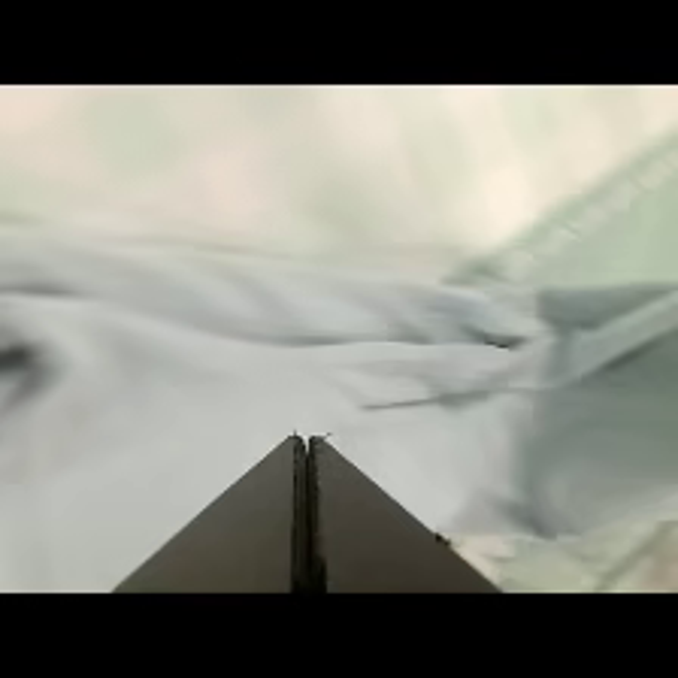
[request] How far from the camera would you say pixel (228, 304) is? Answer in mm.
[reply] around 368mm
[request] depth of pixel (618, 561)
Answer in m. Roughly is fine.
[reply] around 0.54m
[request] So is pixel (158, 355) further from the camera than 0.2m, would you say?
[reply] yes
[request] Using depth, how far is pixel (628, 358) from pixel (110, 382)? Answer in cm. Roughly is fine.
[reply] around 36cm
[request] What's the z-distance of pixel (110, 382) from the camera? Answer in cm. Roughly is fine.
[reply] around 35cm
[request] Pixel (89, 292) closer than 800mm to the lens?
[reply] yes
